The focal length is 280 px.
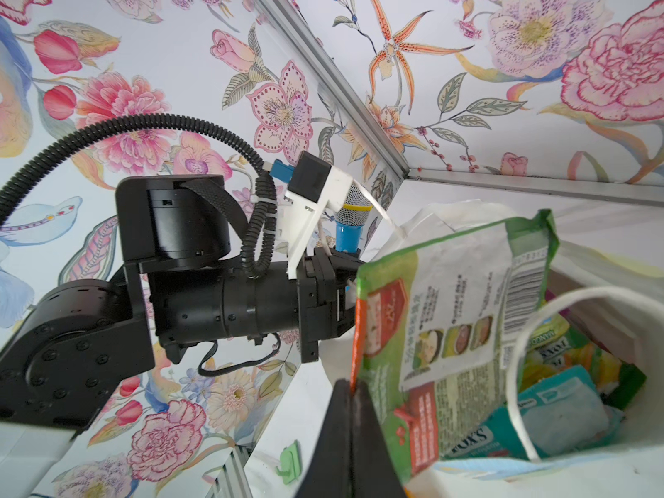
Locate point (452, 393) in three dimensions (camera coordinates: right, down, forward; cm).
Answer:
(5.4, 6.0, 12.3)

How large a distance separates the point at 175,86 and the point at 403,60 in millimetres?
363

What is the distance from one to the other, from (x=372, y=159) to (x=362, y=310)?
0.641m

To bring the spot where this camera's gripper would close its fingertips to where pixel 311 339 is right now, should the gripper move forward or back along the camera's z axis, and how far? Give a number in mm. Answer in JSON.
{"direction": "forward", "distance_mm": 123}

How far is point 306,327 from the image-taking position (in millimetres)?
217

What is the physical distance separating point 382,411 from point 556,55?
41.9 centimetres

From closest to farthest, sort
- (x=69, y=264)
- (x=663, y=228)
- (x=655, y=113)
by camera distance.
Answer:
(x=655, y=113)
(x=663, y=228)
(x=69, y=264)

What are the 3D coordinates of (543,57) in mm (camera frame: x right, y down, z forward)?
(258, -218, 315)

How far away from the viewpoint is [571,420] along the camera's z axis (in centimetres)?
21.1

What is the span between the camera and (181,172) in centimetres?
47.4

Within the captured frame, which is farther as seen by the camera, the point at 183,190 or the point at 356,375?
the point at 183,190

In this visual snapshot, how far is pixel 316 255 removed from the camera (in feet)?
0.829

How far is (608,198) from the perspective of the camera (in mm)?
380

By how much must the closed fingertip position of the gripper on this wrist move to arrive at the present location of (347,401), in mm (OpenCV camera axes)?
(0, -5, -14)

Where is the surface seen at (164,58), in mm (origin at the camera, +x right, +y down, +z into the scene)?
(-250, -269, 422)

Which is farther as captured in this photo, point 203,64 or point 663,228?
point 203,64

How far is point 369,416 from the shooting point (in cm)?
7.6

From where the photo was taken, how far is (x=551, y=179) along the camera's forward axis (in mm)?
450

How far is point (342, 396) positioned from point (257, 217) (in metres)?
0.152

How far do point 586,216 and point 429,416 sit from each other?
0.432 m

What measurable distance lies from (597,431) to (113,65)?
0.666 meters

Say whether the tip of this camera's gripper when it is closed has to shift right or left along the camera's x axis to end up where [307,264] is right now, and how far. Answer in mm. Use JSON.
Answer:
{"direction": "left", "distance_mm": 25}

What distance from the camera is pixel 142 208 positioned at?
0.614ft

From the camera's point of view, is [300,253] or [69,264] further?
[69,264]

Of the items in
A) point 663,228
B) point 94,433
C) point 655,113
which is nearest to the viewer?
point 655,113

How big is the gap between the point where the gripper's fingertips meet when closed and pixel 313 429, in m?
0.522

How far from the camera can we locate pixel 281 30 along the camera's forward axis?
49.1 cm
